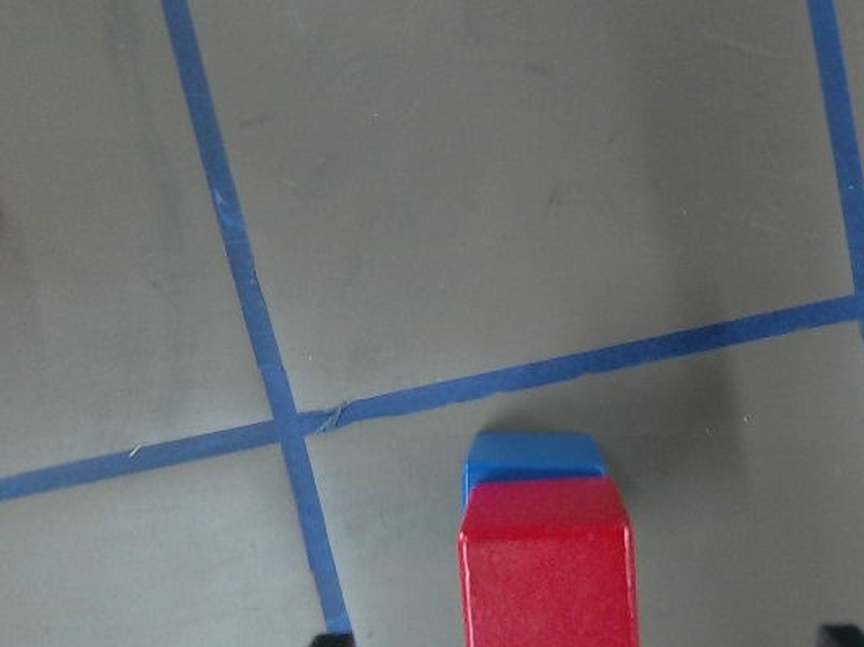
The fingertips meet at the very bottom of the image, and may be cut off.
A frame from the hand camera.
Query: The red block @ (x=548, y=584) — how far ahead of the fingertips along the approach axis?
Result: 5 cm.
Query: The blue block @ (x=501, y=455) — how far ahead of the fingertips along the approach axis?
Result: 12 cm.
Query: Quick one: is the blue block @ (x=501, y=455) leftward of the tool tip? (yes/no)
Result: Yes.
